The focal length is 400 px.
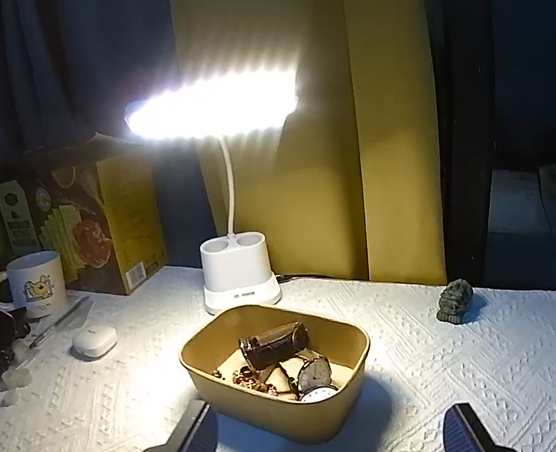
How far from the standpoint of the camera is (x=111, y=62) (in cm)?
59.9

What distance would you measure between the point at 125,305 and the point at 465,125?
0.555 m

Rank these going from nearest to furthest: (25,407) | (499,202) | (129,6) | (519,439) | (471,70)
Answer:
(519,439), (25,407), (471,70), (129,6), (499,202)

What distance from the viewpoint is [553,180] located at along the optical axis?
57.1cm

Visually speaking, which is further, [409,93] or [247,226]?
[247,226]

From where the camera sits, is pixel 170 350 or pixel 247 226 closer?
pixel 170 350

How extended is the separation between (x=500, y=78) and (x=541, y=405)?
0.480 metres

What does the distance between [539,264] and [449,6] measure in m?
0.453

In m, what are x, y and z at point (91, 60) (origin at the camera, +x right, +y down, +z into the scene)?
(-0.329, -0.300, 0.605)

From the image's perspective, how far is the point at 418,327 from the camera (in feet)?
1.402

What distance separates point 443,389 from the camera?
0.325 m

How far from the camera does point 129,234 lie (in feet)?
1.959

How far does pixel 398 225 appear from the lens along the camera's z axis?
1.629 ft

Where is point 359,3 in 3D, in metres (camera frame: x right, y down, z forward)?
(0.082, -0.257, 0.397)

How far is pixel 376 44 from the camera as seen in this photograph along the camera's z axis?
408mm

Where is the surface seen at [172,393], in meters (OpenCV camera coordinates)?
(-0.112, 0.166, 0.375)

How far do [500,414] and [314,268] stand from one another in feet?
1.148

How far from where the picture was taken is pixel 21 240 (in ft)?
2.119

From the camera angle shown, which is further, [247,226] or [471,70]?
[247,226]

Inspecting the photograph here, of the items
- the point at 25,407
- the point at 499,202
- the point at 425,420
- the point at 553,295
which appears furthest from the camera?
the point at 499,202

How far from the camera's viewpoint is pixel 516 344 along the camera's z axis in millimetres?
363

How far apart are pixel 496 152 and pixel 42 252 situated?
772 mm

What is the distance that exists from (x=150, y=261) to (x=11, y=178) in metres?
0.311
